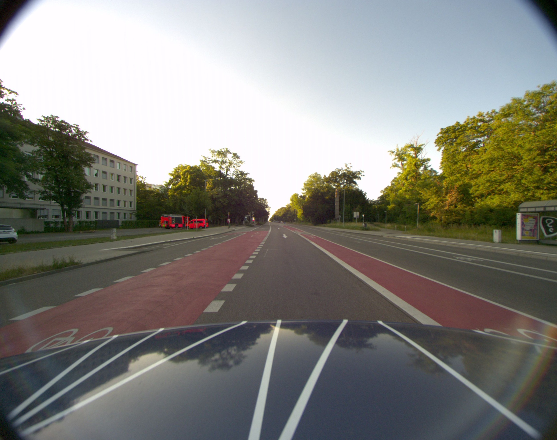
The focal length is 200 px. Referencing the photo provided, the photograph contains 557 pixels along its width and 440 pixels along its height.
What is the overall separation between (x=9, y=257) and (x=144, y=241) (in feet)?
23.9

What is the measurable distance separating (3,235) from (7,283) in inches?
546

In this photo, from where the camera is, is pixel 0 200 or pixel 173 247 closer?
pixel 173 247

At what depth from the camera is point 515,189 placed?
78.6 ft

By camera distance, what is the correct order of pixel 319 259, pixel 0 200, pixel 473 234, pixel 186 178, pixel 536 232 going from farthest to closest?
pixel 186 178, pixel 0 200, pixel 473 234, pixel 536 232, pixel 319 259

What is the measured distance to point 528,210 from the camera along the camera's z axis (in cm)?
1309

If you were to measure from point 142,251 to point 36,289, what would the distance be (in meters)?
6.71

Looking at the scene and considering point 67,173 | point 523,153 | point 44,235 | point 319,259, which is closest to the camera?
point 319,259

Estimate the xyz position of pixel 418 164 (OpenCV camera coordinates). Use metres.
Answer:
(30.96, -12.83, 43.72)

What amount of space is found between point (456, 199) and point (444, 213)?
2750 millimetres

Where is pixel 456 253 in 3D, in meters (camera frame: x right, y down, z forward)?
(9.52, 1.70, 10.53)

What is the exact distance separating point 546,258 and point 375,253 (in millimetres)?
7024

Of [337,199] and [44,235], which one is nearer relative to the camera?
[44,235]

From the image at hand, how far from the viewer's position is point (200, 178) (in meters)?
55.9

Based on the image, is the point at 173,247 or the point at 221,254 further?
the point at 173,247

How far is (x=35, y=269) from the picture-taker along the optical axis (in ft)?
21.5

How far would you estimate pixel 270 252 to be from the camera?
34.5ft

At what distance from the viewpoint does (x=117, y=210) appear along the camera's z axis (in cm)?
4953

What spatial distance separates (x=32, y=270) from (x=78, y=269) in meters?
1.09

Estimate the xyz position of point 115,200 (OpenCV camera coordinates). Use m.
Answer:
(-40.98, -5.35, 48.84)

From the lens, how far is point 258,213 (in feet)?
249

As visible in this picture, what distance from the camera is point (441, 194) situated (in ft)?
97.0

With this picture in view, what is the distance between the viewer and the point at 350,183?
6716 centimetres
